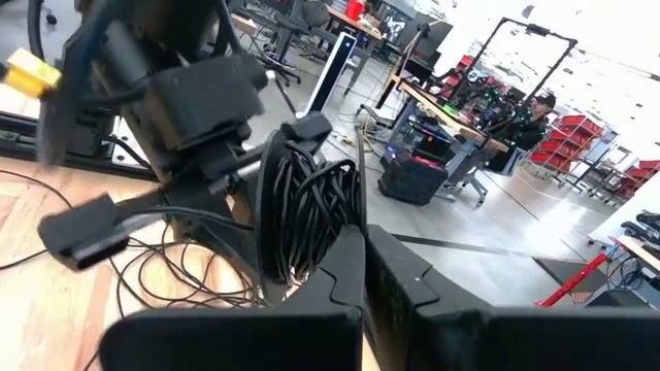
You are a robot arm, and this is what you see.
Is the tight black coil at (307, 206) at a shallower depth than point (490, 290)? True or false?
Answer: true
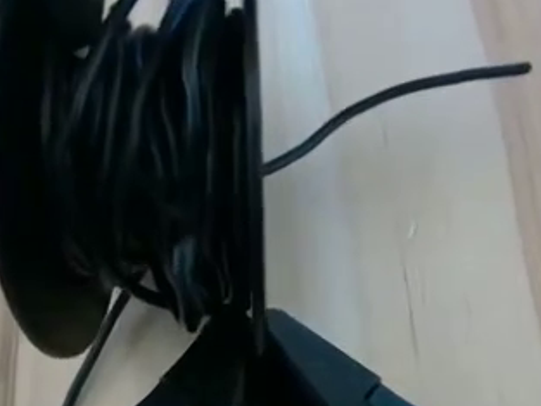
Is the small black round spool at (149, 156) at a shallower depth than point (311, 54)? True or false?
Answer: true
